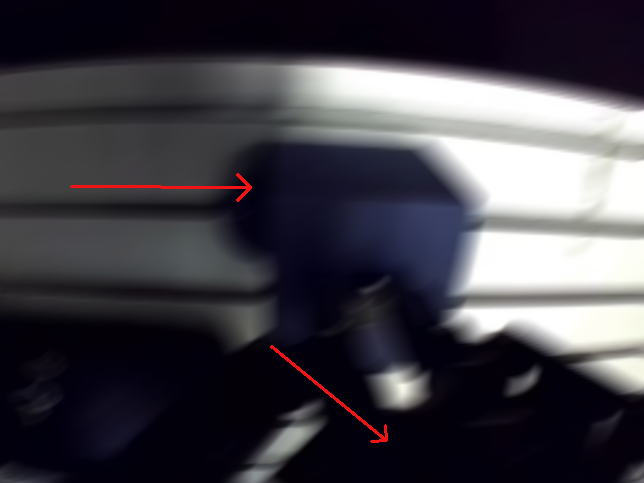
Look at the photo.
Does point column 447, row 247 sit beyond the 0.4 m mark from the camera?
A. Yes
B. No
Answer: B.
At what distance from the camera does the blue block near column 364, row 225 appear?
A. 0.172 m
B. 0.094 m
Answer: A.
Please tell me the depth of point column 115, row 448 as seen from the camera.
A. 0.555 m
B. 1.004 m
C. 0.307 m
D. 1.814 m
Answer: C.
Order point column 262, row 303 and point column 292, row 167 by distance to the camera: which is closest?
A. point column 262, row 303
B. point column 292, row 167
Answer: B.
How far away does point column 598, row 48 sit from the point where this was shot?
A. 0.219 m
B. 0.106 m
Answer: A.
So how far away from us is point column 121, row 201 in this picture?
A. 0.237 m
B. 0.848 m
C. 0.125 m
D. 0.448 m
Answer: A.
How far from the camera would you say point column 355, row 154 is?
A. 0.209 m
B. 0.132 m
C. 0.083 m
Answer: A.
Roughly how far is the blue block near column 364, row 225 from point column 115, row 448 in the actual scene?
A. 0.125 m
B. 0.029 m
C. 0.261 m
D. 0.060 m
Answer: C.
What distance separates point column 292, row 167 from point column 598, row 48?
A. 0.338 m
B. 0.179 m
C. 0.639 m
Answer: B.
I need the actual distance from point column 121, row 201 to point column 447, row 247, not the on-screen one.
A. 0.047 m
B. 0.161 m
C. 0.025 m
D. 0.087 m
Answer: B.
